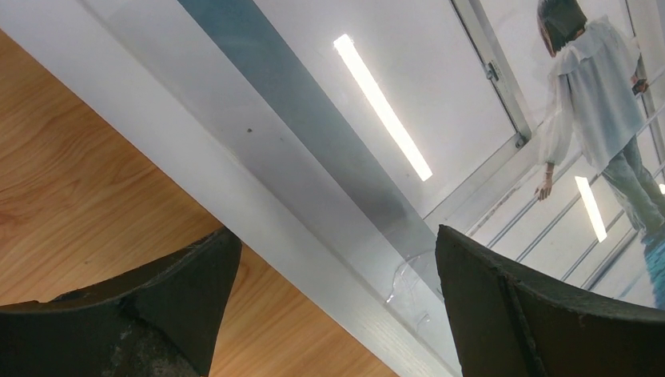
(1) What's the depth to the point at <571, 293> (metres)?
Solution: 0.079m
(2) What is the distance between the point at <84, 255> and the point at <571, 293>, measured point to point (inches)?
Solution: 6.5in
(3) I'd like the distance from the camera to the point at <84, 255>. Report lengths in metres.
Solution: 0.137m
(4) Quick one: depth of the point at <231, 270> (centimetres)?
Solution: 14.0cm
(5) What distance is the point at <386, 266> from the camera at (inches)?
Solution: 6.6in
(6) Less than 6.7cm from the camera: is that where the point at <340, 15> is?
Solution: no
